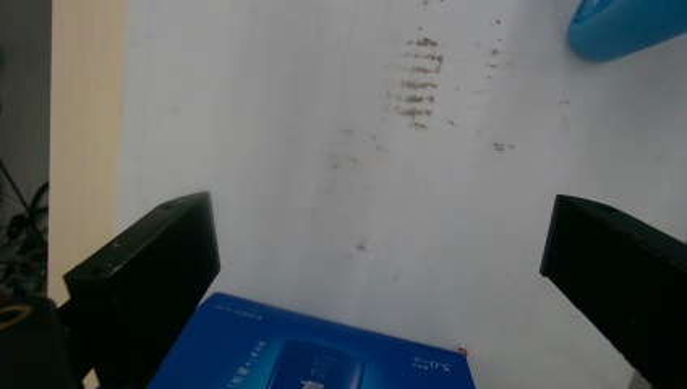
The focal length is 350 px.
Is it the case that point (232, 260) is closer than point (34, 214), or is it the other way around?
point (232, 260)

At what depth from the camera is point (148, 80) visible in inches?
12.55

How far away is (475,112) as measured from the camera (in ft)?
0.939

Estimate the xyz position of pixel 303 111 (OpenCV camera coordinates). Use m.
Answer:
(-0.035, -0.073, 0.305)

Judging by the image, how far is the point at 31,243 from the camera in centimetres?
120.6

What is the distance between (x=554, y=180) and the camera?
287mm

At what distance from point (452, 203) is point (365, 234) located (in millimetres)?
80

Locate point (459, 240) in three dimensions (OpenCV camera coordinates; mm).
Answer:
(100, 40, 305)

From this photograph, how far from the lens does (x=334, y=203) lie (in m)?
0.314

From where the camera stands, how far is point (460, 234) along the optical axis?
304 millimetres

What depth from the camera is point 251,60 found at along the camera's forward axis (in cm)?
30.3

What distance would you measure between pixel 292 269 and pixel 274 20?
0.724 feet

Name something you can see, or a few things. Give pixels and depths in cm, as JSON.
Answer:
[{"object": "bottle", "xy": [627, 28], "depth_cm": 20.7}]

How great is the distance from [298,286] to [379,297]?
3.02 inches

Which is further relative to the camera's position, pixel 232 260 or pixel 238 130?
pixel 232 260

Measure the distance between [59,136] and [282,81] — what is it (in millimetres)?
258

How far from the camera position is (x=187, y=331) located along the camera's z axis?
28.1 centimetres
